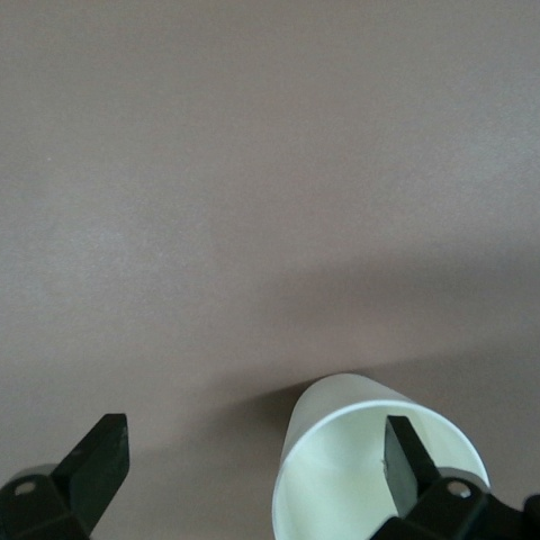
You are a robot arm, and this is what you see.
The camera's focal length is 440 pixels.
(1) What forward distance along the tool axis separates the fingertips from the white cup (mm)?
Solution: 48
(2) The gripper must shift which way to line up with the white cup, left or right?
Solution: right
